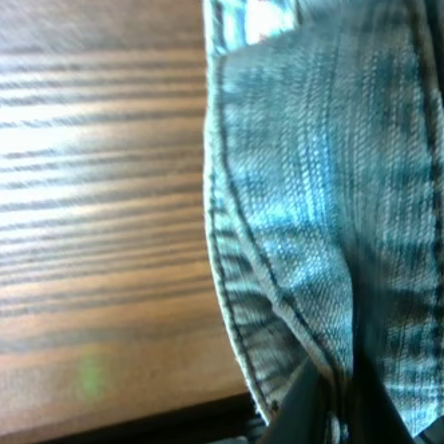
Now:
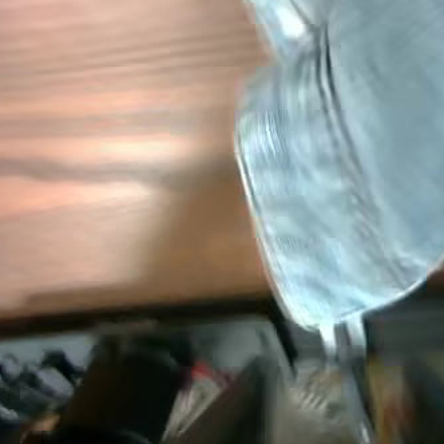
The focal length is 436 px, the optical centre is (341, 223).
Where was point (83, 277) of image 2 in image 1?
[10, 425]
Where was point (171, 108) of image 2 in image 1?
[164, 281]
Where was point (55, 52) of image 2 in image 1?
[21, 246]
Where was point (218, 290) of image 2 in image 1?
[179, 405]
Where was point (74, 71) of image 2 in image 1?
[44, 260]
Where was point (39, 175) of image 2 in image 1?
out of view
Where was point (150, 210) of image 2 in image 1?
[116, 360]
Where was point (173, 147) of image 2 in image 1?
[157, 309]
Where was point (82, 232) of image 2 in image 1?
[19, 389]
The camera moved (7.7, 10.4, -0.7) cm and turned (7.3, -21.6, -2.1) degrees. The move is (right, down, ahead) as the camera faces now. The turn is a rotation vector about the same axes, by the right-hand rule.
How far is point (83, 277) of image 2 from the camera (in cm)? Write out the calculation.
Same point in image 1: (10, 425)
Lens distortion: too large to triangulate
Depth: about 28.0 cm
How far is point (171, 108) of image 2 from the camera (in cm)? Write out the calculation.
Same point in image 1: (164, 281)
Lens distortion: small
With the camera's turn undone = (164, 281) rotated by (-7.3, 21.6, 2.1) degrees = (333, 329)
Parallax in y = 329 - 108 = 221 px
Pixels from centre = 329 - 223 = 106 px
Depth = (focal length * move down - pixels from centre * move ahead) / parallax = (436 * 10.4 - 106 * (-0.7)) / 221 = (4534.4 - (-74.2)) / 221 = 4608.6 / 221 = 20.9 cm
